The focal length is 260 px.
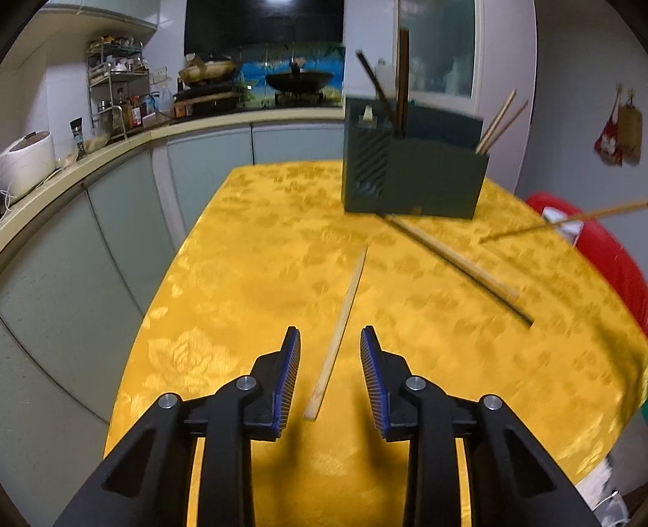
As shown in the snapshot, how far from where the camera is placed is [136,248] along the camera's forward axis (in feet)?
2.52

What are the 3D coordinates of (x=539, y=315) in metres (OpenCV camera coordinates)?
(0.229, 0.053, 0.201)

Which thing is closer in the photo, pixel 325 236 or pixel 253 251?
pixel 253 251

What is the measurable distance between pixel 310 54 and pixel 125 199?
1.21m

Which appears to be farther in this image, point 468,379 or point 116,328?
point 116,328

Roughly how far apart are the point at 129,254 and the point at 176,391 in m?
0.81

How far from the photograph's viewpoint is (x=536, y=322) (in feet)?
0.64

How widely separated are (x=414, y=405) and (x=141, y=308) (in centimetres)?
98.7

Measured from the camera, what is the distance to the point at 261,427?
6.2 centimetres

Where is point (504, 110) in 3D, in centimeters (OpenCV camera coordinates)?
(28.6, -24.7, 28.4)

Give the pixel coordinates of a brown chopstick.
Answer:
(564,222)

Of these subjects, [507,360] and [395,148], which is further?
[395,148]

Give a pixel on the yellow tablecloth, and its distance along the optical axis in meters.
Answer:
[252,262], 0.267 meters

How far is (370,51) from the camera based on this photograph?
113.0cm

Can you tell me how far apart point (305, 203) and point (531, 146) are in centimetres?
233.0

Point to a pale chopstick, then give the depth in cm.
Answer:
(341, 325), 20.2 cm

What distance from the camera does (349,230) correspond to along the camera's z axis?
1.056ft

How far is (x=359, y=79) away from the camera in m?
1.24

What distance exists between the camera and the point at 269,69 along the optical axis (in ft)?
3.75

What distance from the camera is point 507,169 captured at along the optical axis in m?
0.81
